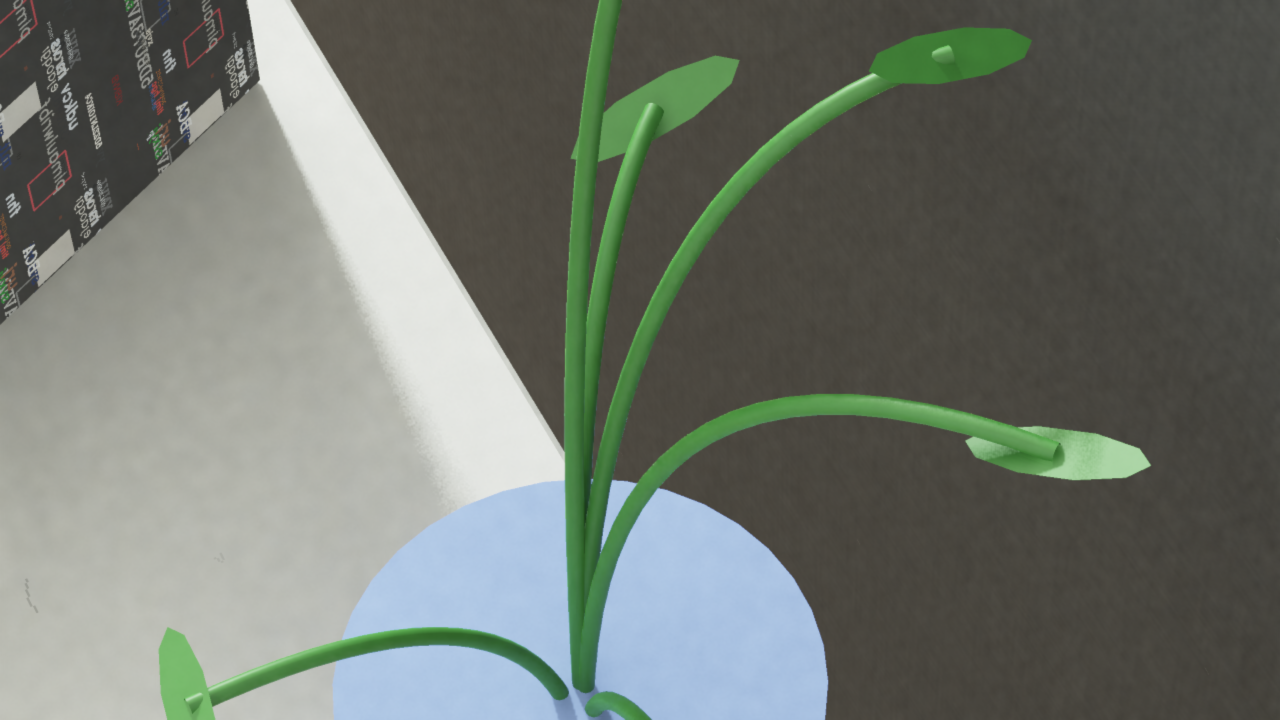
(1) please estimate depth for the spot at pixel (610, 41)
No need to be exact.
Solution: 71 cm, roughly.
(2) Check: the spot at pixel (812, 282) nearer than 300 cm to camera? Write 1 for yes and 0 for no.
Solution: 1
(3) distance from camera to the spot at pixel (1050, 717)? No need to be exact.
Solution: Looks like 125 cm.
(4) Estimate, in the real 3D scene, the distance from the spot at pixel (812, 282) to the spot at pixel (91, 213). No need to be exact.
Solution: Looks like 31 cm.
(5) How far does the camera sit from the spot at pixel (1021, 286)? No need to be exact.
Solution: 112 cm, roughly.
